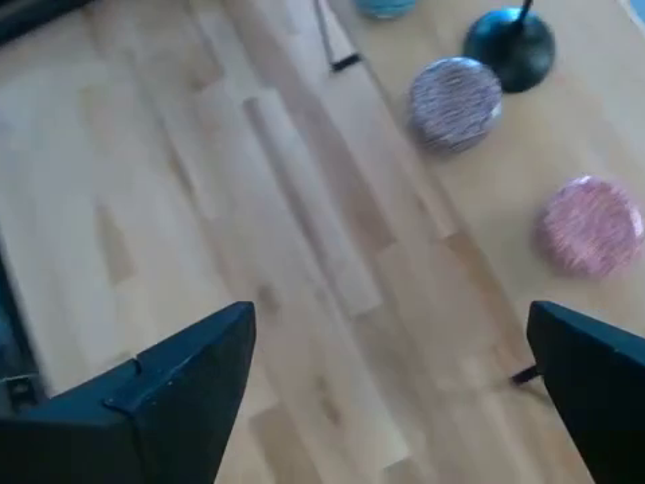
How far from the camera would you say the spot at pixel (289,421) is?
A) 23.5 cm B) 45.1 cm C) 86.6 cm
B) 45.1 cm
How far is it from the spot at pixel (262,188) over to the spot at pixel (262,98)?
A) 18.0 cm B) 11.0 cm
B) 11.0 cm
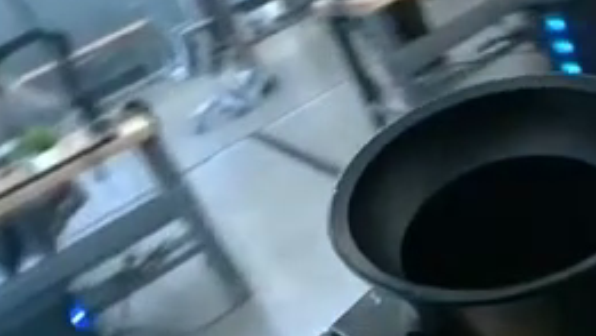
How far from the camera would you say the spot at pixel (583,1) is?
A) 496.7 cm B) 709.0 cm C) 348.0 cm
C) 348.0 cm
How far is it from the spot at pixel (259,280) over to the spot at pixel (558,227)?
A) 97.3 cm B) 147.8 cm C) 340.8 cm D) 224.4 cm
C) 340.8 cm
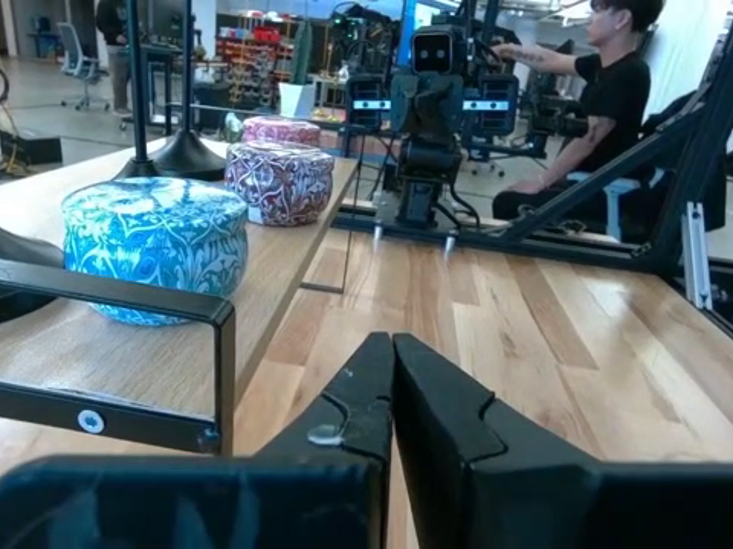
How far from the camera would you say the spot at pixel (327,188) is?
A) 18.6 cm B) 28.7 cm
B) 28.7 cm
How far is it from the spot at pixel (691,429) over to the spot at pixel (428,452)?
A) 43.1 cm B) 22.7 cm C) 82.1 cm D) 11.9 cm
A) 43.1 cm
